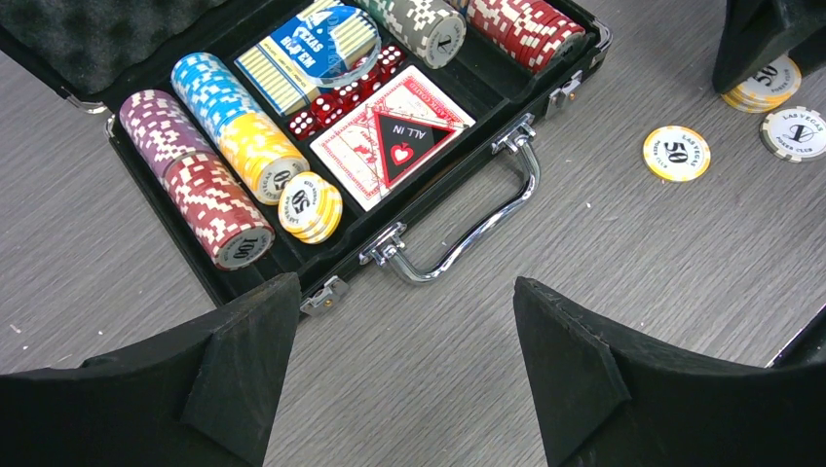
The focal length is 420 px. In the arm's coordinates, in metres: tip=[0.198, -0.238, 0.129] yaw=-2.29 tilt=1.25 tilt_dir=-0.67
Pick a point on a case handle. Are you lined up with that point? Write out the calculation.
Case handle: at (386, 250)
Spot straight below the gripper: (431, 334)
Error right in the image ≈ -0.023 m
Error up in the image ≈ 0.043 m
Image right, in the arm's axes = (cos(yaw), sin(yaw)) = (cos(-2.29), sin(-2.29)) = (-0.659, -0.752)
Image up, in the arm's axes = (-sin(yaw), cos(yaw)) = (0.752, -0.659)
Move = error right · image right + error up · image up = -0.023 · (-0.659, -0.752) + 0.043 · (0.752, -0.659) = (0.047, -0.011) m
Goal = tip + move = (0.198, -0.238) + (0.047, -0.011) = (0.245, -0.249) m
Distance to move = √(0.047² + (-0.011)²) = 0.048 m
Lined up (within 0.02 m)? 0.048 ≥ 0.02, so no
